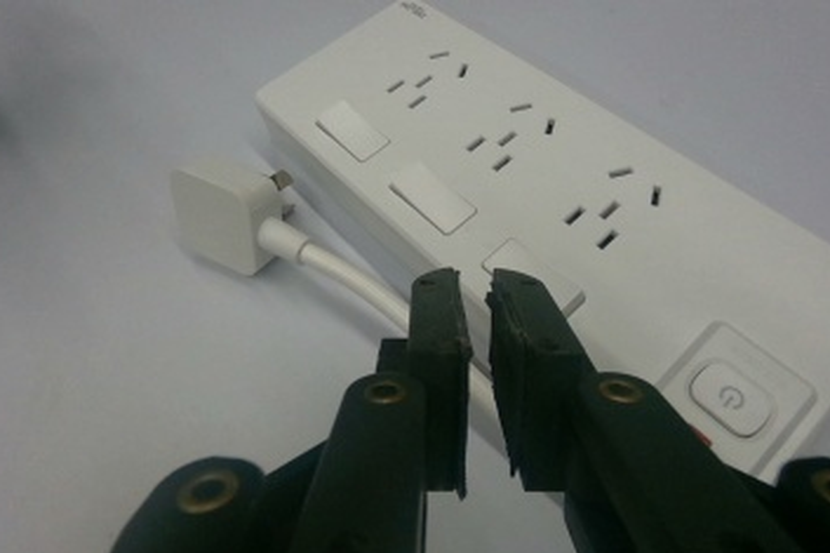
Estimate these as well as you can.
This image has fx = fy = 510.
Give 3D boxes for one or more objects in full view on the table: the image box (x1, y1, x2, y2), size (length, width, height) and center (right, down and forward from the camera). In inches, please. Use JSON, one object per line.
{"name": "white power plug", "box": [172, 158, 292, 275], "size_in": [1.5, 1.2, 1.4], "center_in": [-2.5, -0.8, 7.3]}

